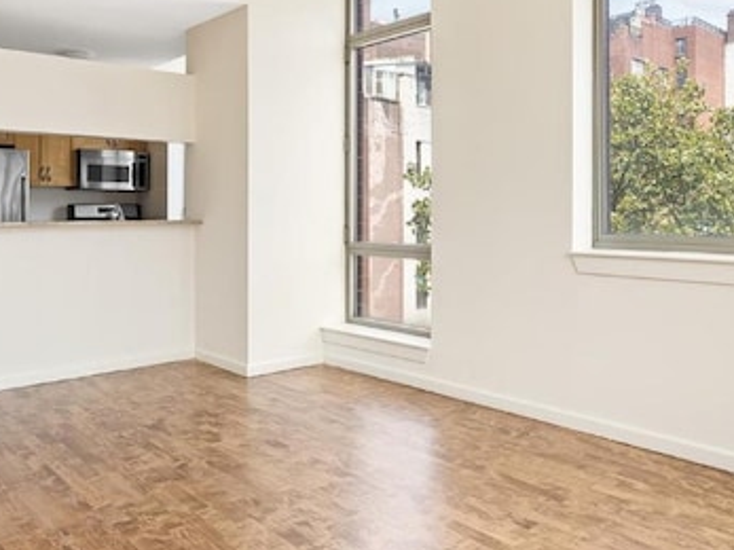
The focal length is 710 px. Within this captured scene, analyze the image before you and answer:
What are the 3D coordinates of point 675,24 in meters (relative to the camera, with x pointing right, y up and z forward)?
(1.48, 1.22, 3.47)

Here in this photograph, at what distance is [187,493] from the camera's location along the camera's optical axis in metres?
2.78

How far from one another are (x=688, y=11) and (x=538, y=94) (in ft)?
2.52

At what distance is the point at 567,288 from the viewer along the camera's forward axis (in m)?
3.70

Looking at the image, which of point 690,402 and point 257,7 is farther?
point 257,7

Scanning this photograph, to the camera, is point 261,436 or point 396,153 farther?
point 396,153

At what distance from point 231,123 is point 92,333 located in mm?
1708

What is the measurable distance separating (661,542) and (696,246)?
1477 millimetres

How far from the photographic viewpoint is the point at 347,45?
5.07 meters

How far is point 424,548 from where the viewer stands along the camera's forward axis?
2.39 m

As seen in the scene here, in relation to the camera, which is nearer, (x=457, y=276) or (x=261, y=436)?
(x=261, y=436)

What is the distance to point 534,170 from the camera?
12.4 feet

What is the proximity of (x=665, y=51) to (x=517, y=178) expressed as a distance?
93 centimetres

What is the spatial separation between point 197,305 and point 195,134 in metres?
1.27

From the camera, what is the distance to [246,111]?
4.63 metres

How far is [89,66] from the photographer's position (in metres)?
4.46

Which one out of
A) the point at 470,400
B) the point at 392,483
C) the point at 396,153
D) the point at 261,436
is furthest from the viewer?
the point at 396,153

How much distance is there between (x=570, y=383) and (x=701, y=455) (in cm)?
67

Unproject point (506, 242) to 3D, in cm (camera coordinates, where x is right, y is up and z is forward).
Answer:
(75, 19, 394)

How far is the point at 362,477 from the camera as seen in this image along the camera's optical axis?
3.02 metres

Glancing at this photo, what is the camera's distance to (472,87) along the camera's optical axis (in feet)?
13.2

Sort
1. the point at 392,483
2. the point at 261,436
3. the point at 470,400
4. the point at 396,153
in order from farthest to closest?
1. the point at 396,153
2. the point at 470,400
3. the point at 261,436
4. the point at 392,483

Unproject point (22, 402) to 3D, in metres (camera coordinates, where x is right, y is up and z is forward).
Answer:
(-1.99, -0.73, 3.98)
